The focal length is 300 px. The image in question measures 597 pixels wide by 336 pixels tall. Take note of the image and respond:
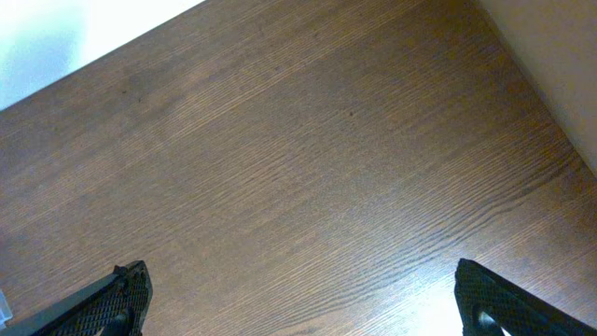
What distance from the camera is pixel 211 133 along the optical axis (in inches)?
14.63

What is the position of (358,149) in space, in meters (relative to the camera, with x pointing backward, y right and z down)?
(-0.362, 0.075, -0.020)

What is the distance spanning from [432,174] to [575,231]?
6.67 inches

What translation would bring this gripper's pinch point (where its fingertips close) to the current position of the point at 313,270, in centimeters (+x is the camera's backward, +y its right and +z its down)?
(-25.0, 2.1, 8.3)

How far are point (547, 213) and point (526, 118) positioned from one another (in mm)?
113

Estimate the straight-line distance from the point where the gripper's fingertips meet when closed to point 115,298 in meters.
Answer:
0.050

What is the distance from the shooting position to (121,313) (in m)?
0.081

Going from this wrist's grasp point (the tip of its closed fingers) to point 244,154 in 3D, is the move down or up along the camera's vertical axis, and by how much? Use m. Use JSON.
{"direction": "up", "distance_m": 0.050}

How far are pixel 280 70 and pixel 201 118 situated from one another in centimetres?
11.4

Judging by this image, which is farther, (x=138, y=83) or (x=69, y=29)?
(x=138, y=83)

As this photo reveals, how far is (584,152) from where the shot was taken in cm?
34.6

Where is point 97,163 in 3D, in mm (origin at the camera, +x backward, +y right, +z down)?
(-372, -245, -4)

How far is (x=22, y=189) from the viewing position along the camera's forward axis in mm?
371

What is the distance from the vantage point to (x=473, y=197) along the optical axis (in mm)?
349

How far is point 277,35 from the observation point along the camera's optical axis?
15.19 inches

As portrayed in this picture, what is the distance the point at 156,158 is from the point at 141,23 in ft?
0.558

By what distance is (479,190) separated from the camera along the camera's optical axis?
35.0 cm

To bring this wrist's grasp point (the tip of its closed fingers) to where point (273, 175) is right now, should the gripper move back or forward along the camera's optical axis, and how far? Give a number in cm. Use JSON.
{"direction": "forward", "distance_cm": 26.7}

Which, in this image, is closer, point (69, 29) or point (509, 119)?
point (69, 29)

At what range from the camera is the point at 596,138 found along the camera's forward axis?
32.8 cm

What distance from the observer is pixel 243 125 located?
0.371 m

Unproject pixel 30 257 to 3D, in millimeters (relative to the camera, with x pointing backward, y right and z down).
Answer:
(-359, -318, 108)

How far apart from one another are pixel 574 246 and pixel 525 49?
234mm

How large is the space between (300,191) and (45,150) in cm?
32.5
